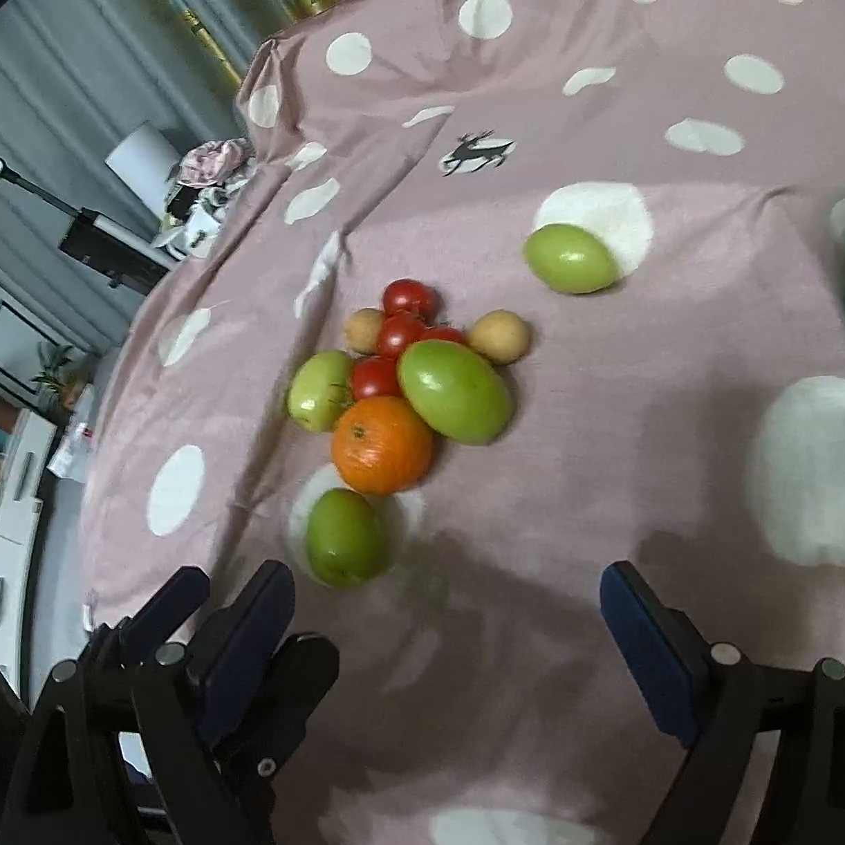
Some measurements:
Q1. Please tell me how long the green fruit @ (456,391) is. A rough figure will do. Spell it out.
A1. Five centimetres.

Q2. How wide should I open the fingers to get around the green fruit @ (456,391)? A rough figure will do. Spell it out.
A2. Three centimetres.

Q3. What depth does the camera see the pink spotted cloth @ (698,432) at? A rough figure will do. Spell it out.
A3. Fourteen centimetres.

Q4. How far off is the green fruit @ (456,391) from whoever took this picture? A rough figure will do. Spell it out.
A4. Sixteen centimetres.

